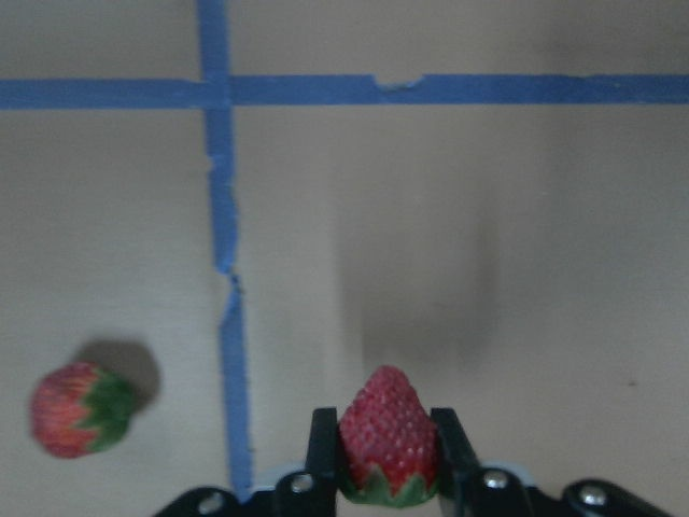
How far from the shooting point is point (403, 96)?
0.174m

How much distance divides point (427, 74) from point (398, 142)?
0.98 inches

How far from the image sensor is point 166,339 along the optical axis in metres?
0.186

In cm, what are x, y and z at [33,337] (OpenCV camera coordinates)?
(-11.6, 2.9, 18.6)

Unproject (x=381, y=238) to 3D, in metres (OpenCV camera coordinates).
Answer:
(0.013, -0.008, 0.182)

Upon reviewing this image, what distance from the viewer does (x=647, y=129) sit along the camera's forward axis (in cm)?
17.8

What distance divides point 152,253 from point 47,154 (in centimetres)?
4.9

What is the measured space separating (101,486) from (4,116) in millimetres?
143

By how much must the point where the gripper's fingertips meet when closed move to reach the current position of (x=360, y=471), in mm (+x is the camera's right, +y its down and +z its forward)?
(-8, -3, -30)

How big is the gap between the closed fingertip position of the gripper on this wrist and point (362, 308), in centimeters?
4.8

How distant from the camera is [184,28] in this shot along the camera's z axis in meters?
0.169

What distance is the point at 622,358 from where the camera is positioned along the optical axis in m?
0.192

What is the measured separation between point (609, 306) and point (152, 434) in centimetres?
18.1

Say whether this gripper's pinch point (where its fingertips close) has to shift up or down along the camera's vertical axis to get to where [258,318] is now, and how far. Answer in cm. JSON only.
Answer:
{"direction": "up", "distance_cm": 3.6}

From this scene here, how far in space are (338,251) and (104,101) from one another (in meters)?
0.096

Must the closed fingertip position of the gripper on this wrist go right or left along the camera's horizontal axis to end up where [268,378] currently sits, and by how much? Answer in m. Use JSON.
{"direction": "left", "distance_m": 0.042}

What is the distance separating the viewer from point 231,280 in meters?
0.183

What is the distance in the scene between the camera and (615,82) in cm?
17.5

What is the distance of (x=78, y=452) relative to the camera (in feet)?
0.537

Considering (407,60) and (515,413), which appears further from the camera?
(515,413)

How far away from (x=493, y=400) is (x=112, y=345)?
14.6 centimetres

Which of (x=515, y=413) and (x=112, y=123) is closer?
(x=112, y=123)

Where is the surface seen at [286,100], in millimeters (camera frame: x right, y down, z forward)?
(-20, -55, 173)

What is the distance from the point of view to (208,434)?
193 millimetres
